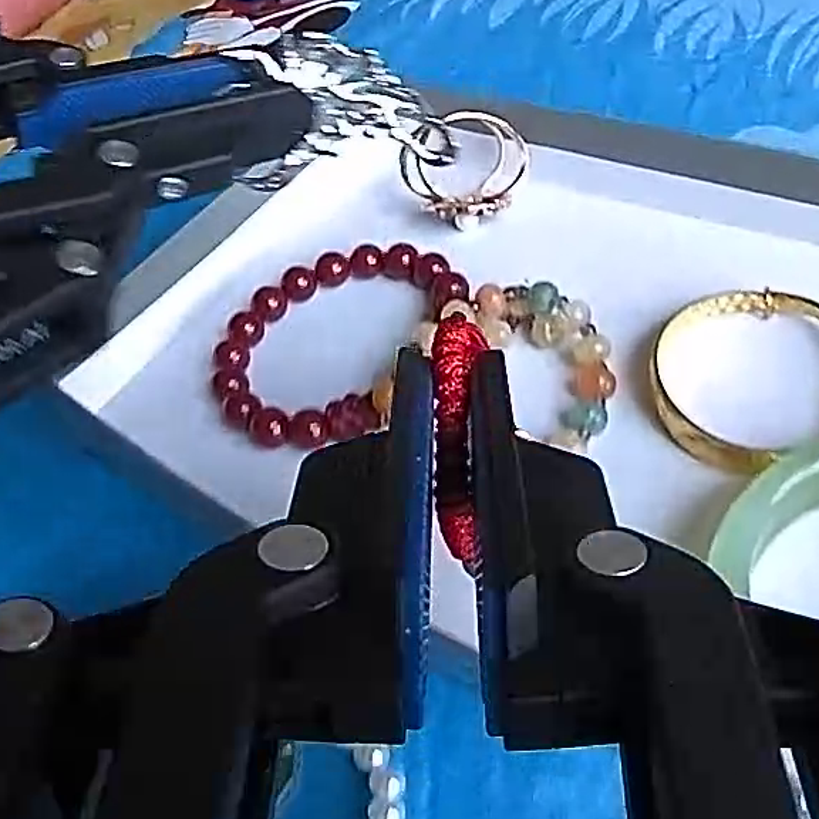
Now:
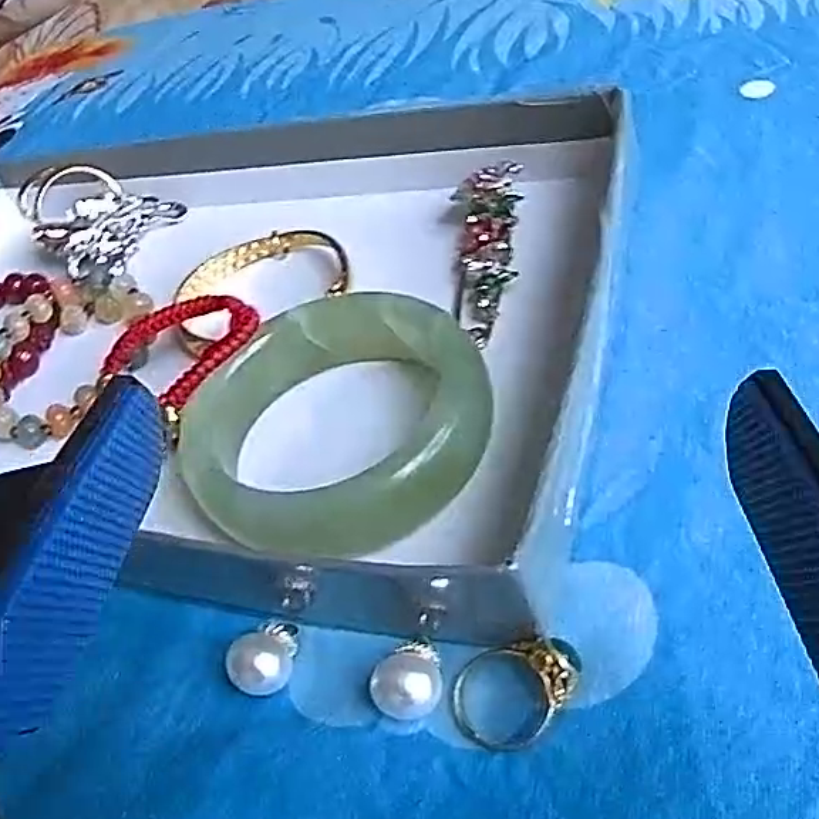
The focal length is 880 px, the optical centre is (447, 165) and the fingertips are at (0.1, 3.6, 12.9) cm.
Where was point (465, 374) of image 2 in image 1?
out of view
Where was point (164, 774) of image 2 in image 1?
out of view
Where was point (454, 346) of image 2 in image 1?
out of view
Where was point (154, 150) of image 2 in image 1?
[596, 128]
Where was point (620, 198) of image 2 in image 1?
out of view
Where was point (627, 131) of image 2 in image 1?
out of view
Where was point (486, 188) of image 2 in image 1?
out of view
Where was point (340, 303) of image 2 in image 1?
out of view
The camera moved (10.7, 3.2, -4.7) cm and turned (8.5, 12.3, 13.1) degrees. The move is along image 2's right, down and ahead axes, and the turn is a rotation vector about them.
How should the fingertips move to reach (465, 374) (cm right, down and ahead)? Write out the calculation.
In image 1: out of view, so can't triangulate
Depth by eye ~ 19.5 cm
Right of the camera = (x - centre x) * depth / focal length = (465 - 447) * 19.5 / 880 = 0.4 cm
Down from the camera = (y - centre y) * depth / focal length = (374 - 165) * 19.5 / 880 = 4.6 cm
From the fingertips = (right, down, depth) - fingertips = (0.4, 4.6, 19.5) - (0.1, 3.6, 12.9) = (0.3, 1.0, 6.6) cm
Between the fingers? no
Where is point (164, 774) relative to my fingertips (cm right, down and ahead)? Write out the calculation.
In image 1: out of view, so can't triangulate
Depth by eye ~ 14.1 cm
Right of the camera ~ -5.8 cm
Down from the camera ~ 12.5 cm
From the fingertips = (right, down, depth) - fingertips = (-5.8, 12.5, 14.1) - (0.1, 3.6, 12.9) = (-5.9, 8.9, 1.2) cm
Between the fingers? no
